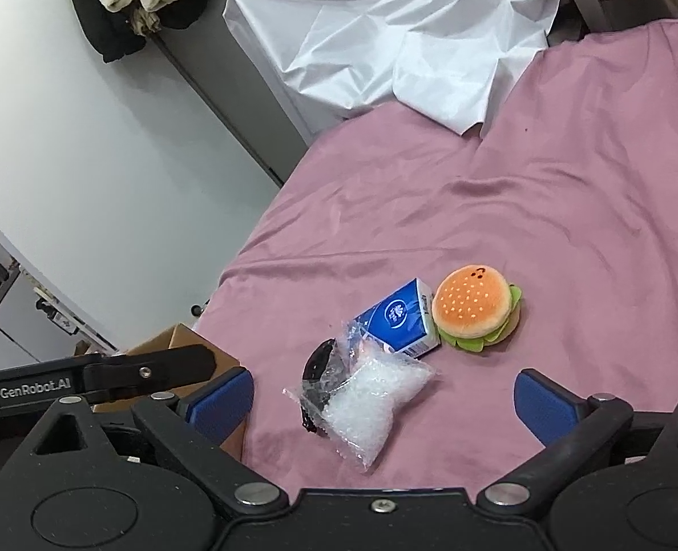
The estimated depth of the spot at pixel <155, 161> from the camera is 147.4 cm.
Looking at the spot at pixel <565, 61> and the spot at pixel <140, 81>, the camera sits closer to the spot at pixel <565, 61>.
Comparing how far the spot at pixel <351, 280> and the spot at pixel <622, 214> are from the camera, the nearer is the spot at pixel <622, 214>.
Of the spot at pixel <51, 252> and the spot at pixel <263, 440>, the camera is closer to the spot at pixel <263, 440>.
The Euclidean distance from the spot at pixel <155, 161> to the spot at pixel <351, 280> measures 135.3 cm.
